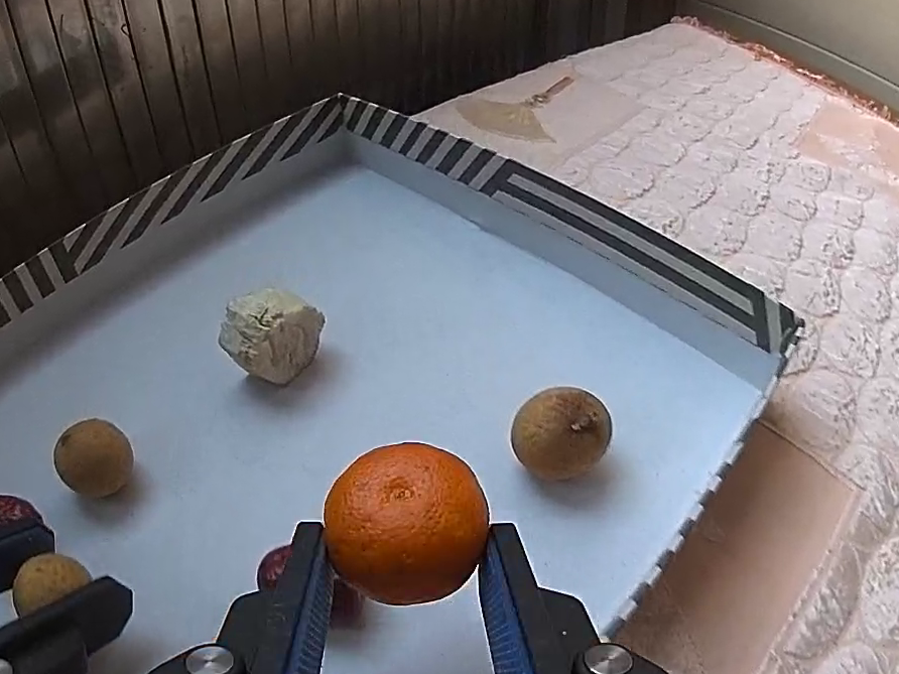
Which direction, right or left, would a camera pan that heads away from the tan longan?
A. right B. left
A
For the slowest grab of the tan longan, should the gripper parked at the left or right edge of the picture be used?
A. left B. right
B
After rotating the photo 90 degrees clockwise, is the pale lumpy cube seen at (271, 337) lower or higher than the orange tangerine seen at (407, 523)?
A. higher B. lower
A
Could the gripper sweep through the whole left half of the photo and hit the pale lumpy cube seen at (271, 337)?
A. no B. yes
B
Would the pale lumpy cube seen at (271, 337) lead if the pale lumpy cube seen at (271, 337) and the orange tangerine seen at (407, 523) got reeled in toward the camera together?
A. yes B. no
B
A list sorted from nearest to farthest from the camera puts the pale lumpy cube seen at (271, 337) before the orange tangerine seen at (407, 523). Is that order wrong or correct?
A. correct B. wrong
B
